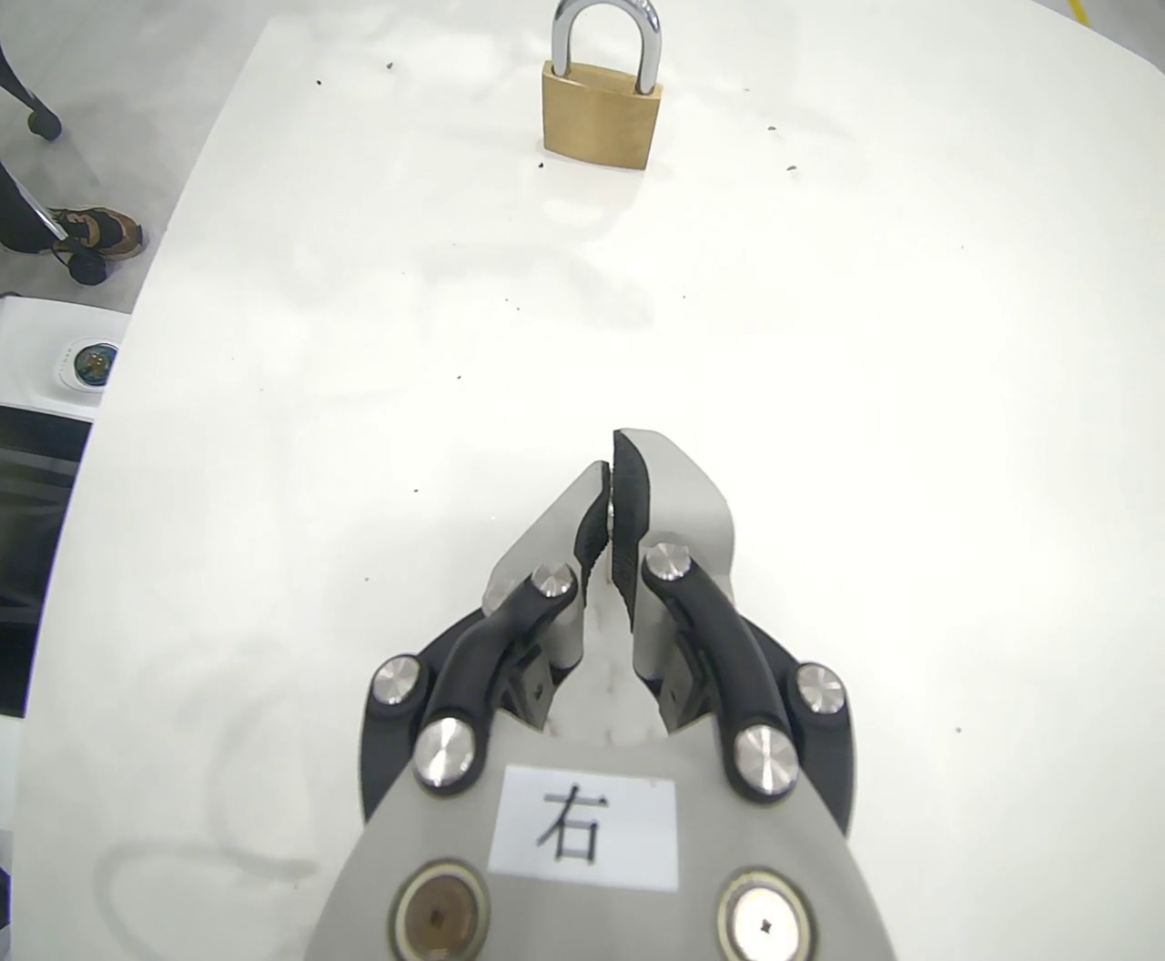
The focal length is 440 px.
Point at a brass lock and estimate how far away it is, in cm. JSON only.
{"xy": [601, 118], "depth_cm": 16.7}
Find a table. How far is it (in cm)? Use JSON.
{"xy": [909, 364], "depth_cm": 17.0}
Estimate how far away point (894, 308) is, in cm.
17.6
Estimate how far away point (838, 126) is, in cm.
19.8
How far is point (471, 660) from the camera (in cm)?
7.0
